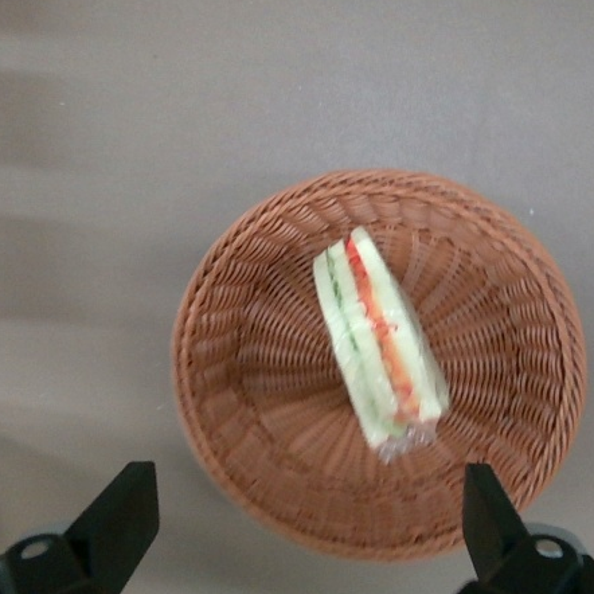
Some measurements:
whats the distance to the sandwich from the gripper fingers
A. 7.2 cm
B. 15.5 cm
=> B
whats the distance to the basket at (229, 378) from the gripper fingers
A. 54.5 cm
B. 12.9 cm
C. 6.2 cm
D. 26.5 cm
=> D
